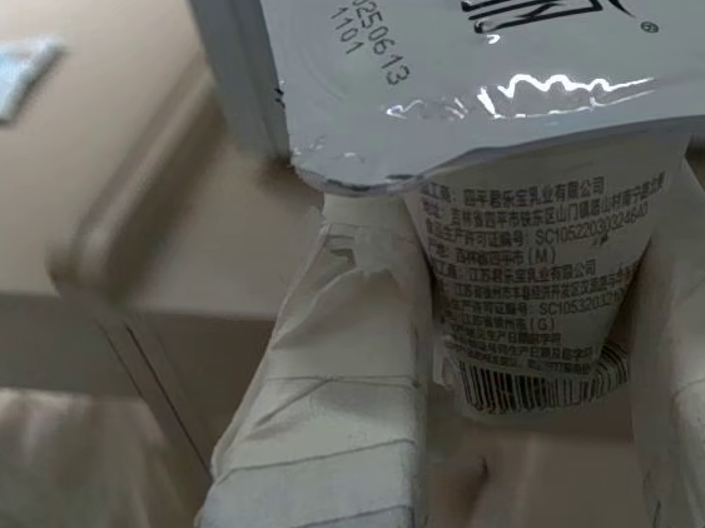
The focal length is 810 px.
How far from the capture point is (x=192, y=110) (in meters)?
0.48

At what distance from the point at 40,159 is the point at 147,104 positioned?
0.235 feet

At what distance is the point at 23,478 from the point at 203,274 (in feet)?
1.64

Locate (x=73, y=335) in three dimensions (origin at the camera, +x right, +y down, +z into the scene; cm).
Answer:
(-14.4, 3.6, 44.7)

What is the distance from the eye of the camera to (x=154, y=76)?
556 millimetres

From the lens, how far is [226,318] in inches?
15.58

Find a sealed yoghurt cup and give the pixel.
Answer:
(541, 167)

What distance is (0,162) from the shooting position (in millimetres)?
511

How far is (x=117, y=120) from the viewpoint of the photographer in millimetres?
525

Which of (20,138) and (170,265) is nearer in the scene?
(170,265)

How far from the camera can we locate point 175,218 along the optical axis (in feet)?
1.46

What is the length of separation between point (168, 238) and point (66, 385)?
0.12 meters

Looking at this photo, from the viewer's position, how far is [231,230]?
0.43m

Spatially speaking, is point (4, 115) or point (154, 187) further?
point (4, 115)

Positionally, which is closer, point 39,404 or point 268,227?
point 268,227

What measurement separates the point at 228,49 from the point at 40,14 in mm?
323

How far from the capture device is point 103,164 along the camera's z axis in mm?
493

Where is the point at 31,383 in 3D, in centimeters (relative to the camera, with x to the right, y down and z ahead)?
(-18.6, 6.9, 50.6)
